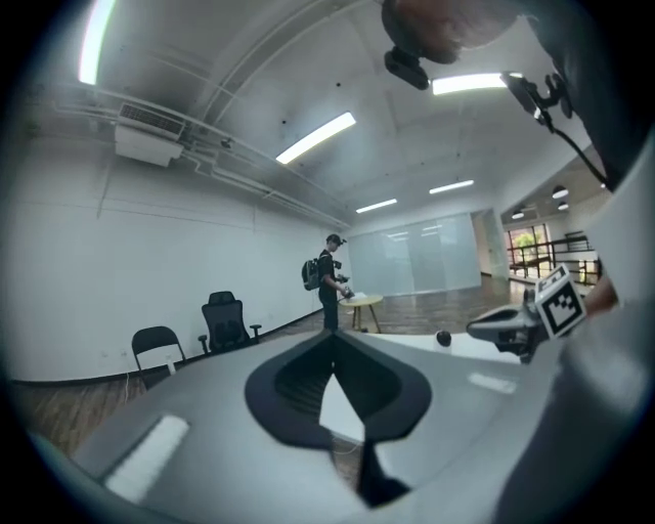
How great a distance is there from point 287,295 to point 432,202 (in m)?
4.657

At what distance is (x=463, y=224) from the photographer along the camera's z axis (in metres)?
3.468

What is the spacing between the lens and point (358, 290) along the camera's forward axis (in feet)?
16.339

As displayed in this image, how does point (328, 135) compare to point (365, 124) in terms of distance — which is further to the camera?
point (365, 124)

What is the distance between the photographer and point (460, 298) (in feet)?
9.257

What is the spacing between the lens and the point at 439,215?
378.8 centimetres

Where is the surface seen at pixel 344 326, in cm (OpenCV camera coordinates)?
(29.6, 123.9, 261.4)

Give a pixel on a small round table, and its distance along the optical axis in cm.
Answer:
(360, 303), 170.4 cm

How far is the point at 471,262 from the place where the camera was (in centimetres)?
334.3

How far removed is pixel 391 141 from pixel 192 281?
13.459 ft

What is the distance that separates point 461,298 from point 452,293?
58.1cm

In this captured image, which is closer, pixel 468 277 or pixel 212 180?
pixel 212 180

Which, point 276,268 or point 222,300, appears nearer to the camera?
point 222,300

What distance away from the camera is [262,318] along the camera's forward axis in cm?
254.7

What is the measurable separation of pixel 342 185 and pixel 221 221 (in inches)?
125.21

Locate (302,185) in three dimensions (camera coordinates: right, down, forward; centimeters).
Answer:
(-62.7, -178.4, 360.3)

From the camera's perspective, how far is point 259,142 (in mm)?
2091

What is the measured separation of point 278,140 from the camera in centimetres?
215.2
